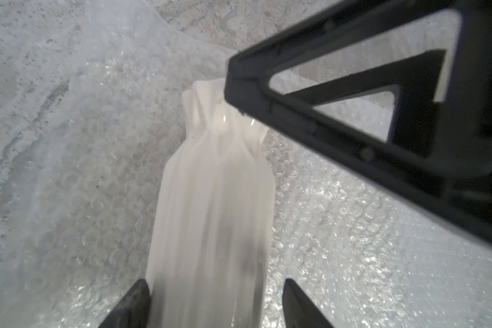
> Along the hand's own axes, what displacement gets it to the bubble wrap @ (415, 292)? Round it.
right 7 inches; down 4 inches; forward 2 inches
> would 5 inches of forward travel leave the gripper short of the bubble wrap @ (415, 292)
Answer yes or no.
no
